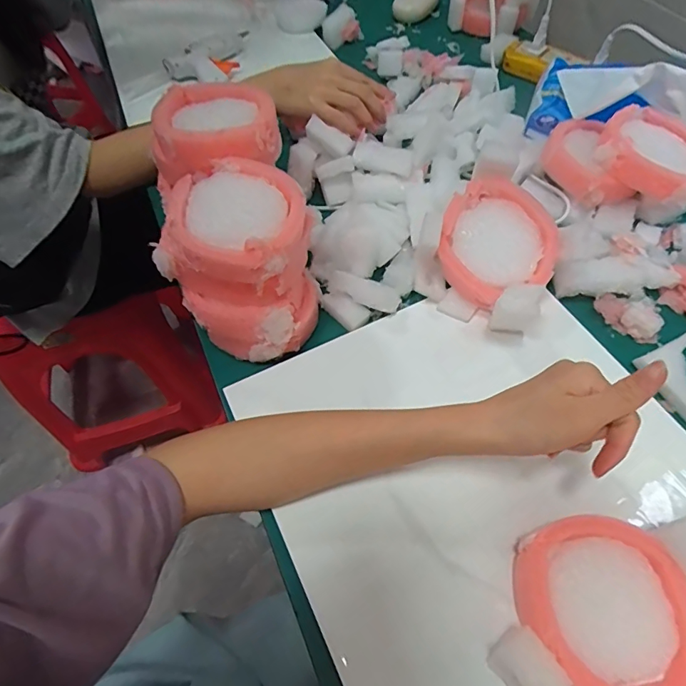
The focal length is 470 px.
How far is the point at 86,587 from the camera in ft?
0.792

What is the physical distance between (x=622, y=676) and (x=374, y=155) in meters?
0.446

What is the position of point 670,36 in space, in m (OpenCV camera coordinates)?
(0.440, -0.411, 0.629)

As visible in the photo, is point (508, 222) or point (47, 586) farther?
point (508, 222)

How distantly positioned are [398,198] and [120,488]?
351mm

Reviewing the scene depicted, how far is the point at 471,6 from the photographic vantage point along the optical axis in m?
0.671

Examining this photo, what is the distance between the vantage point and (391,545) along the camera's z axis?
0.310 m

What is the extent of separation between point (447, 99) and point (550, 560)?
0.480 m

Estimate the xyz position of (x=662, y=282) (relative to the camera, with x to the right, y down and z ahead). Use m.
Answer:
(0.278, -0.053, 0.407)

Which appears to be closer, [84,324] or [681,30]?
[681,30]

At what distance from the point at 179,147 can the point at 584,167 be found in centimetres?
36.6

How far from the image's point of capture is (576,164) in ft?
1.470

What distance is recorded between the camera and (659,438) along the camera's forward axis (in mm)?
359

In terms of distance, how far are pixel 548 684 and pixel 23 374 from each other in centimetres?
89.3

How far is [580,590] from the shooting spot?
10.83 inches

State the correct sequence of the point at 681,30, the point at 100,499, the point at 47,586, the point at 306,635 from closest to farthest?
the point at 47,586 < the point at 100,499 < the point at 306,635 < the point at 681,30

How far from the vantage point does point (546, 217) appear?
1.314 ft

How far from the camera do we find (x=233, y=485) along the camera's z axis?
297 mm

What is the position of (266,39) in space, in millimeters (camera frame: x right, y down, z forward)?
(-115, -454, 700)

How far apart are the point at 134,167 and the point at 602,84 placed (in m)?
0.509

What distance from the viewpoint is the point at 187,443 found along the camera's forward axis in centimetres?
32.2

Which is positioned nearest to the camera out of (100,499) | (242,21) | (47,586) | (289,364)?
(47,586)

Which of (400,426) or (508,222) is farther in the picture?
(508,222)
